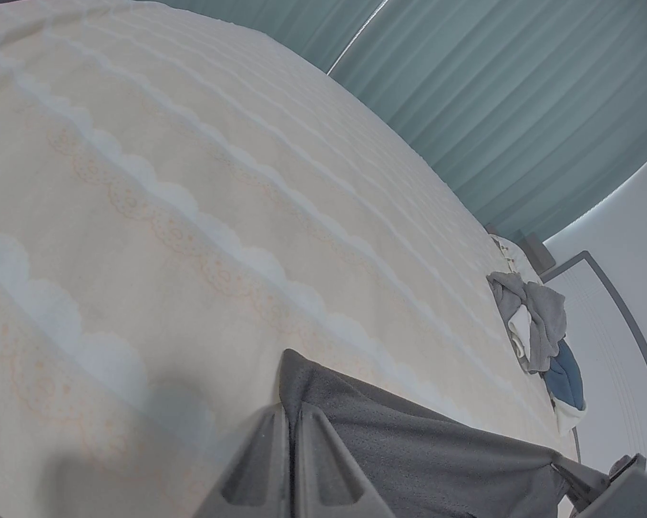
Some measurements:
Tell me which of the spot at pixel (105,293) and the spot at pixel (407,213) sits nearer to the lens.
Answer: the spot at pixel (105,293)
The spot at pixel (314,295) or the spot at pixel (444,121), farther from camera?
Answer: the spot at pixel (444,121)
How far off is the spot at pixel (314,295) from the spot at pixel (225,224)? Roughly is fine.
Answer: 60 mm
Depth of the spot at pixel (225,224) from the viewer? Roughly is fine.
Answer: 120 mm
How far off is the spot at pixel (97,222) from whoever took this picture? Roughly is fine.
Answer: 75 mm
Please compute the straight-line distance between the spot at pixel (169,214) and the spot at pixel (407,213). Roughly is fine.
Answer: 297 mm
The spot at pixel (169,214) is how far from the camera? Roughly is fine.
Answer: 101 mm
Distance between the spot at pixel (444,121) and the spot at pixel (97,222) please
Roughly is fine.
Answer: 1553 mm
